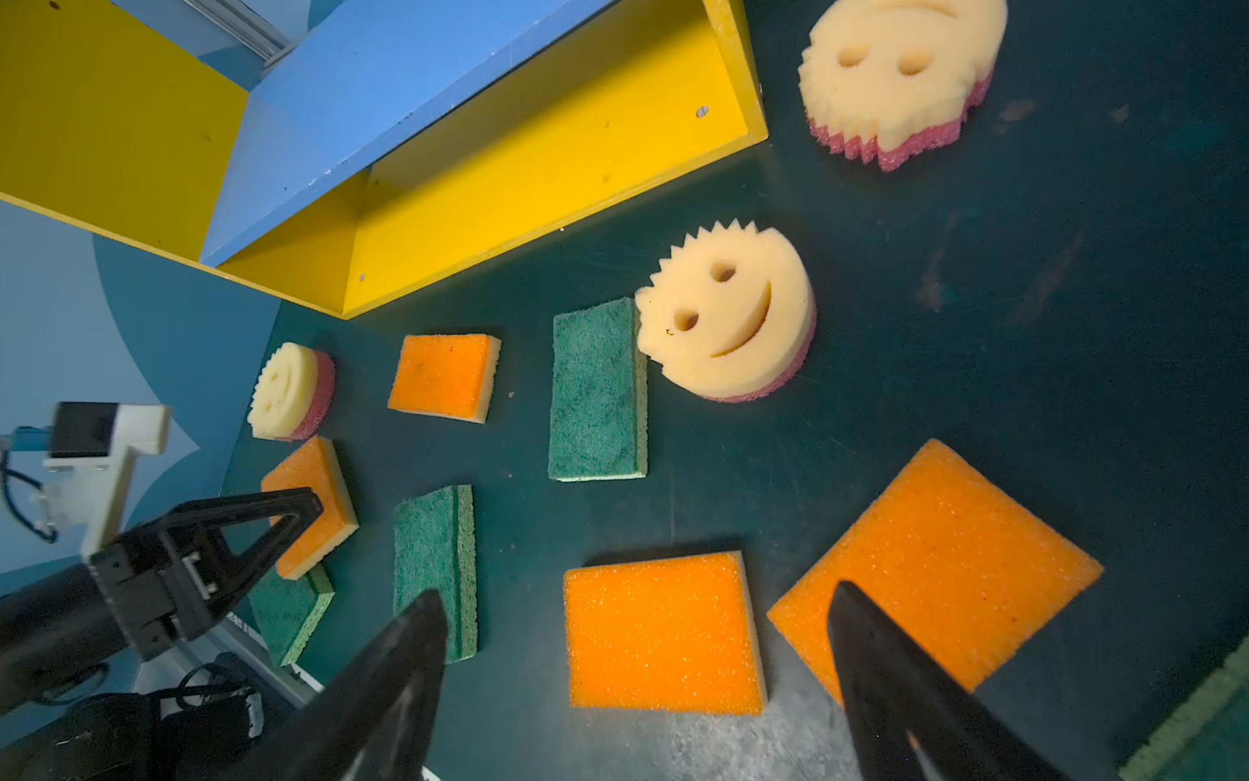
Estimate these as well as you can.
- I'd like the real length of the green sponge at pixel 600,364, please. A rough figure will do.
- About 11 centimetres.
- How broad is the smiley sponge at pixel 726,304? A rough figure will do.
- About 10 centimetres.
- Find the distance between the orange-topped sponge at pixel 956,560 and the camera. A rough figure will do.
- About 19 centimetres.
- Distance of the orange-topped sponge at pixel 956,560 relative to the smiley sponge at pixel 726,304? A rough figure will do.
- About 15 centimetres.
